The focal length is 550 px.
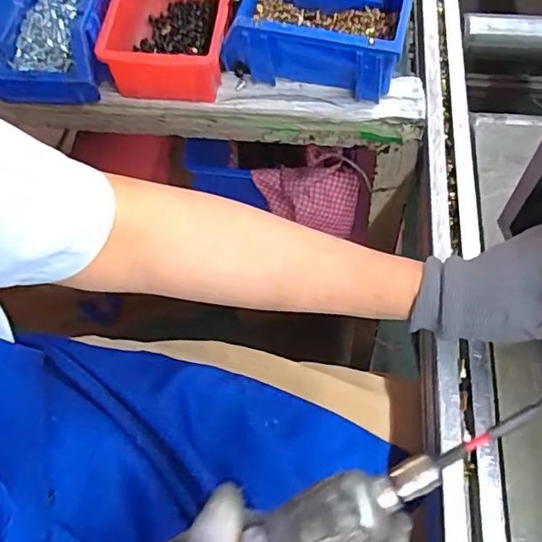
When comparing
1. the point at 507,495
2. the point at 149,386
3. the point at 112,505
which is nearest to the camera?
the point at 507,495

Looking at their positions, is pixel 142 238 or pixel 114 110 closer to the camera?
pixel 142 238

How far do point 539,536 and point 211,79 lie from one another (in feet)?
1.38

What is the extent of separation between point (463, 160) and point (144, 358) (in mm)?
335

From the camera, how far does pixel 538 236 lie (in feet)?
1.03

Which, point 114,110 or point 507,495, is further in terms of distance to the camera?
point 114,110

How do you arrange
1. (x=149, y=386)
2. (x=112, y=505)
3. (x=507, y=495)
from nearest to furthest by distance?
1. (x=507, y=495)
2. (x=112, y=505)
3. (x=149, y=386)

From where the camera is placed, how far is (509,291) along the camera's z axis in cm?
31.3

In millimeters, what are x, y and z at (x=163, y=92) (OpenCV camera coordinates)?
(-90, -158, 480)

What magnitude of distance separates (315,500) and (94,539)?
0.599 feet

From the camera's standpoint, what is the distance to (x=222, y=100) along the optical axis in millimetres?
493

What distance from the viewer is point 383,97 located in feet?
1.55

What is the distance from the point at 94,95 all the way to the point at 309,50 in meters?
0.19

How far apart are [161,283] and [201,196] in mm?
64

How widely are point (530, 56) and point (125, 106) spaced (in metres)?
0.44

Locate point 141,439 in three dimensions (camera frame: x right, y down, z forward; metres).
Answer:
(-0.094, 0.126, 0.444)

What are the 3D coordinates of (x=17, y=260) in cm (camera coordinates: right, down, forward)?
(-13.1, -0.8, 30.7)

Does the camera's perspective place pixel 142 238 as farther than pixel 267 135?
No

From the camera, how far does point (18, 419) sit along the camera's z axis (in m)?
0.32

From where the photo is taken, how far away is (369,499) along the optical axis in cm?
28.9

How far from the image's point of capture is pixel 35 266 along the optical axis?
31.9 centimetres

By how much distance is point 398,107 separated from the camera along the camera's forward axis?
1.538 ft

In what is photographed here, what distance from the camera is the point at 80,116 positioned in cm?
51.0
